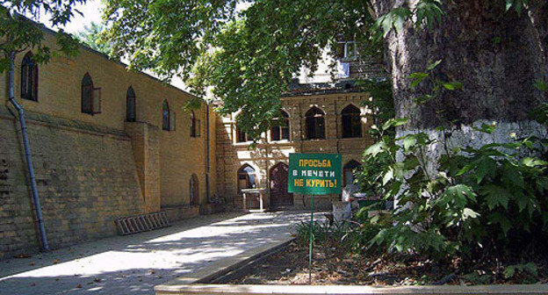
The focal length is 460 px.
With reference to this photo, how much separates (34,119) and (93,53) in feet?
13.5

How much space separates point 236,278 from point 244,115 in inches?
387

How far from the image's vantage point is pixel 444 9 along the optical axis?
16.1ft

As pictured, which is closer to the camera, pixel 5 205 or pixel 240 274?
pixel 240 274

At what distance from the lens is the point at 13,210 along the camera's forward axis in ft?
37.2

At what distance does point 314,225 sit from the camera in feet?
29.3

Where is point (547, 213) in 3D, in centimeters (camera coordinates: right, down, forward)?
(243, 59, 410)

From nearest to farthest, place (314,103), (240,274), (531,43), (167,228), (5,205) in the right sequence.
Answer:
(531,43), (240,274), (5,205), (167,228), (314,103)

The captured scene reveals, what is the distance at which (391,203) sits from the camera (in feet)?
35.6

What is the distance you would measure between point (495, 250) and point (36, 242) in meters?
11.1

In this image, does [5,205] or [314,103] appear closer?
[5,205]

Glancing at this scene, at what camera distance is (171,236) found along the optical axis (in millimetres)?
14828

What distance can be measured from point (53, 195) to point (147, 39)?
16.7ft

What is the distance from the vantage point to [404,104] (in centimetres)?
530

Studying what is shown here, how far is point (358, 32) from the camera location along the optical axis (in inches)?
482

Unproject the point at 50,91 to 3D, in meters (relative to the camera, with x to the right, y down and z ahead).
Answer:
(-6.72, -1.68, 13.85)

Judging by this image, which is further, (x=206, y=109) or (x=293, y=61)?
(x=206, y=109)

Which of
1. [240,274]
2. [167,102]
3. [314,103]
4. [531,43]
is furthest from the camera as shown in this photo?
[314,103]

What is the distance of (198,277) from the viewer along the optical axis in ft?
16.0

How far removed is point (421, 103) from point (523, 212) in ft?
4.74

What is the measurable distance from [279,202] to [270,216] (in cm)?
420

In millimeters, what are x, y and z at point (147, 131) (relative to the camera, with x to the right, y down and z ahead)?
(-5107, -658, 18672)

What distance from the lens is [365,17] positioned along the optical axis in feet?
37.0
